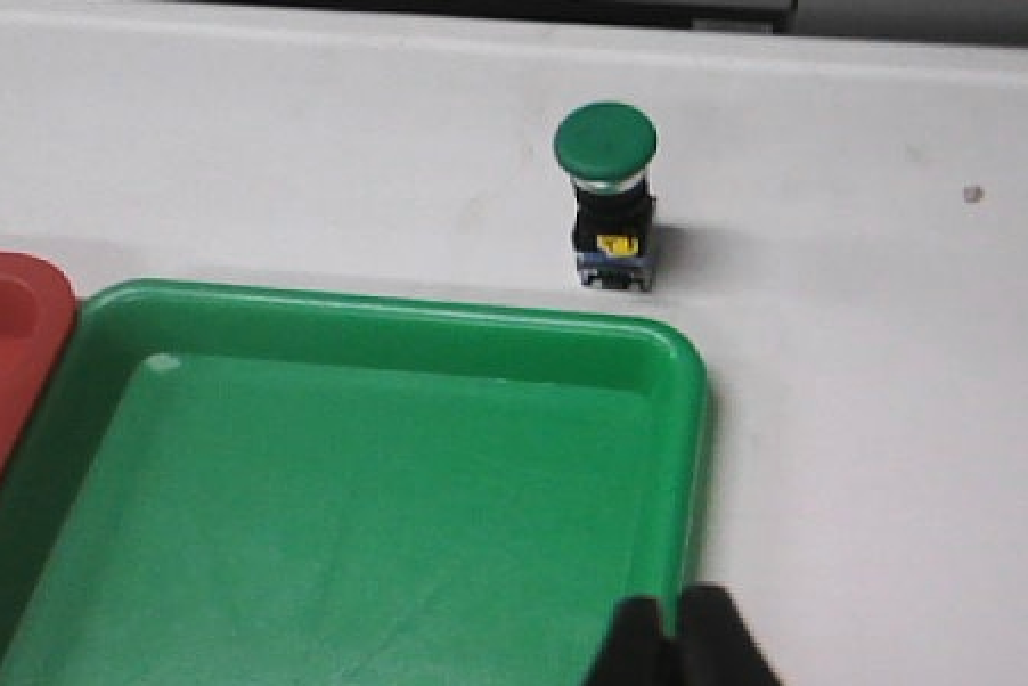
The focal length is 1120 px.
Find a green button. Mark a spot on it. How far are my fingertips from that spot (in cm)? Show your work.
Where the fingertips would meet: at (691, 680), depth ≈ 11.7 cm
Green button: at (607, 137), depth ≈ 40.9 cm
Forward = object depth - fingertip depth = 40.9 - 11.7 = 29.2 cm
Right of the fingertips ≈ -2.3 cm
Down from the fingertips ≈ -11.7 cm
Distance = √(forward² + right² + down²) = √(29.2² + (-2.3)² + (-11.7)²) = 31.5 cm
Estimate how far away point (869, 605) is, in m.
0.39
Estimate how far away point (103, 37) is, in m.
0.56
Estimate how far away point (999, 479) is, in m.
0.41
